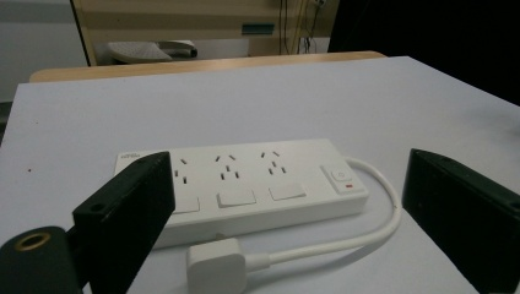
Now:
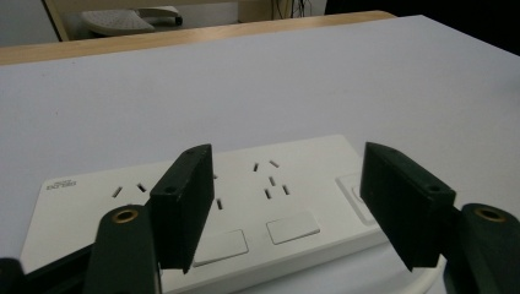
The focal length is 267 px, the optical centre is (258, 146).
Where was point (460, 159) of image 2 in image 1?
hidden
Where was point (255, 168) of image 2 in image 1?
[262, 155]
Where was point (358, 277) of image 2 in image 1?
[333, 233]
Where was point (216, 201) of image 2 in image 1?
[234, 173]
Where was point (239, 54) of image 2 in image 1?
[251, 80]
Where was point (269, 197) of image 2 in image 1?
[271, 173]
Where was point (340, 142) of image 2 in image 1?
[326, 143]
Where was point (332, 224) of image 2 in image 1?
[315, 192]
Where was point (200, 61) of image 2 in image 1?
[220, 84]
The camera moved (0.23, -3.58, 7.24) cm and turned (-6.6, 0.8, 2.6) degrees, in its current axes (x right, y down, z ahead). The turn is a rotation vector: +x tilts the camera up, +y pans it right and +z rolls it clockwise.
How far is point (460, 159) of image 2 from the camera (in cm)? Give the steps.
In image 1: hidden, so can't triangulate
Depth by eye ≈ 25.0 cm
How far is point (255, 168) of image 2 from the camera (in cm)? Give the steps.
In image 1: (262, 155)
Lens distortion: small
Corrected for the turn = (262, 155) rotated by (6.6, -0.8, -2.6) degrees = (258, 124)
Parallax in y = 124 − 168 = -44 px
Pixels from centre = 124 − 146 = -22 px
Depth = (focal length × move down − pixels from centre × move ahead) ÷ parallax = (267 × (-3.58) − (-22) × 7.24) ÷ (-44) = (-955.86 − (-159.28)) ÷ (-44) = -796.58 ÷ (-44) = 18.1 cm
